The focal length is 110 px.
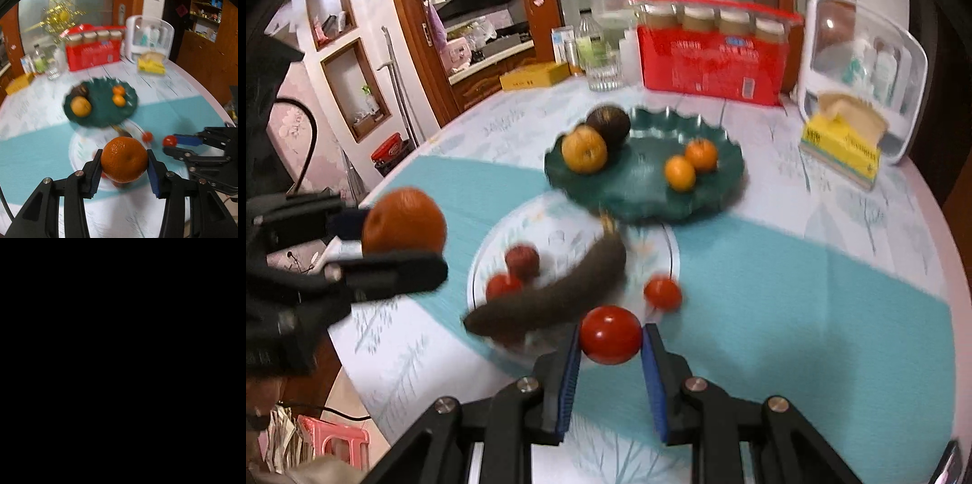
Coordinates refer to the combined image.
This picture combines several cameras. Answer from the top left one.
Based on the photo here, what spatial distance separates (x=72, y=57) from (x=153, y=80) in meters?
0.392

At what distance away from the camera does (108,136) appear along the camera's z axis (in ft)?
0.943

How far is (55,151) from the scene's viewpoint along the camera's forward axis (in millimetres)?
251

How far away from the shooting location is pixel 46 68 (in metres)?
0.419

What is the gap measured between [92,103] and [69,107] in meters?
0.075

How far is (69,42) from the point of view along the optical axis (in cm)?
37.8

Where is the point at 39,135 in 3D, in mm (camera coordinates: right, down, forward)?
(-240, 47, 276)

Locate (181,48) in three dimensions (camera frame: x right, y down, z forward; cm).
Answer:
(122.2, -142.9, 164.5)

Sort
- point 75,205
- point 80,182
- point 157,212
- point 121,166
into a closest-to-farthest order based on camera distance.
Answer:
point 75,205, point 80,182, point 121,166, point 157,212

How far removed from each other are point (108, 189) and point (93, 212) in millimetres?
63

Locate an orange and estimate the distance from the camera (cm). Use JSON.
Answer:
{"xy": [125, 160], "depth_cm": 9.6}

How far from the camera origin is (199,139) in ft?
0.488

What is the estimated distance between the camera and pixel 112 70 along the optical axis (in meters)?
0.524

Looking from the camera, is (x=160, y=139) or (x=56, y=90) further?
(x=56, y=90)

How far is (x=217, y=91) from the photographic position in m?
1.239

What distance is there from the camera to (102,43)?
446 millimetres

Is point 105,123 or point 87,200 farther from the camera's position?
point 105,123

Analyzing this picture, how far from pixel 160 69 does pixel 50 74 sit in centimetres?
52.7
